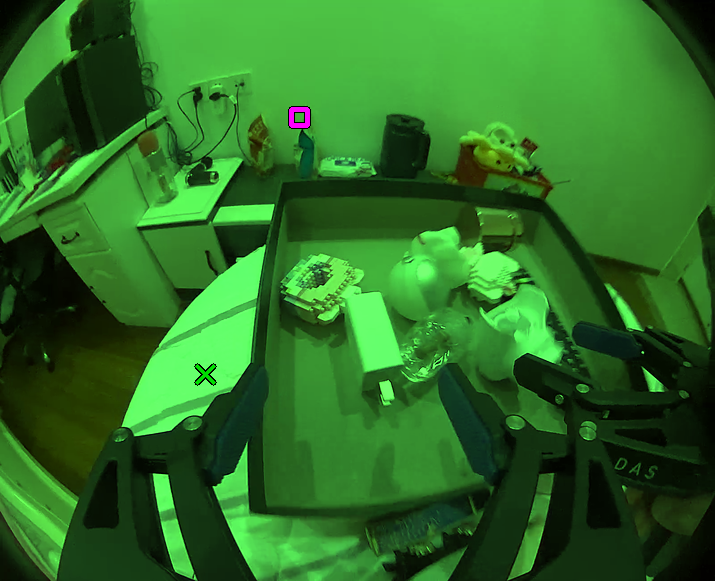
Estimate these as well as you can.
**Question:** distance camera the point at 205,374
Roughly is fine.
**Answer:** The depth is 17cm.

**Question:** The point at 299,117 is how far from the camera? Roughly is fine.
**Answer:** Roughly 83cm from the viewpoint.

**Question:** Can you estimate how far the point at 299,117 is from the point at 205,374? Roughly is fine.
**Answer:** roughly 95cm

